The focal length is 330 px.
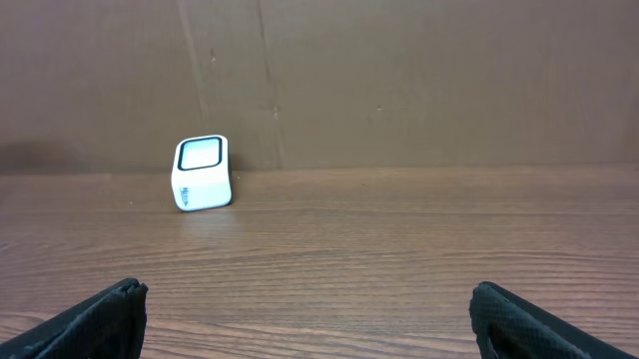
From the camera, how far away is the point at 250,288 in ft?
1.184

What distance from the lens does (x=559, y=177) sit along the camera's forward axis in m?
0.534

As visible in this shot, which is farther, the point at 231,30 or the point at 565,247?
the point at 231,30

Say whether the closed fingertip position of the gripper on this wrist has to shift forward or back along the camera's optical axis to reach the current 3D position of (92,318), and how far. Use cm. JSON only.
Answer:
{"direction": "back", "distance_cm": 2.2}

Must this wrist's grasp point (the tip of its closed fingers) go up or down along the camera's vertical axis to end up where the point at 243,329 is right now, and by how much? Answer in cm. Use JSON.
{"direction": "down", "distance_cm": 11.2}

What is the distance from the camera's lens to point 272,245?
42.9 centimetres

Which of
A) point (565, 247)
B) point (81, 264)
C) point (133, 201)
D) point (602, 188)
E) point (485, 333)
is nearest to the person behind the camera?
point (485, 333)

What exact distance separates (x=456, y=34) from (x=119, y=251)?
60.0 cm

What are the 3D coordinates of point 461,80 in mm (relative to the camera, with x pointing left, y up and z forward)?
(-243, 164, 541)

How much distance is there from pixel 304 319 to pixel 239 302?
0.075 meters

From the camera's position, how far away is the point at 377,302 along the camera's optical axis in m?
0.327

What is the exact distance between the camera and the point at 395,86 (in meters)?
0.560

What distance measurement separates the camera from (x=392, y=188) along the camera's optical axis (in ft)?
1.787

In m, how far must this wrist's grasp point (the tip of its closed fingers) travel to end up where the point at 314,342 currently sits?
0.229

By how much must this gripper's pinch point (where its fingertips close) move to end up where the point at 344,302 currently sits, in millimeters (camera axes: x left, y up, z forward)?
(-29, -93, 237)

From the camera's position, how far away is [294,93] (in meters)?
0.592

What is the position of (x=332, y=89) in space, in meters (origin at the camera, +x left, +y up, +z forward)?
(-0.029, 0.159, 0.579)

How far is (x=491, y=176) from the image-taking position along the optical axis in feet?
1.828

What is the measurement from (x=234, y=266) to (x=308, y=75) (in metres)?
0.352

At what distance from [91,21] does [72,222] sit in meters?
0.369

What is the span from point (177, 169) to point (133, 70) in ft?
0.826

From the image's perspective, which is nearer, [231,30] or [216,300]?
[216,300]

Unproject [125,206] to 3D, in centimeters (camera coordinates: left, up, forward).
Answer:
(33.4, -5.1, 56.2)

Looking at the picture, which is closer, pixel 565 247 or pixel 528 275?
pixel 528 275

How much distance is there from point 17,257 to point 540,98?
83.3cm

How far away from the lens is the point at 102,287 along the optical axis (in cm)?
38.0

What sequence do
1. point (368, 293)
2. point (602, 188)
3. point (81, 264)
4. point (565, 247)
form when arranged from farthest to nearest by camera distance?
point (602, 188) > point (81, 264) > point (565, 247) > point (368, 293)
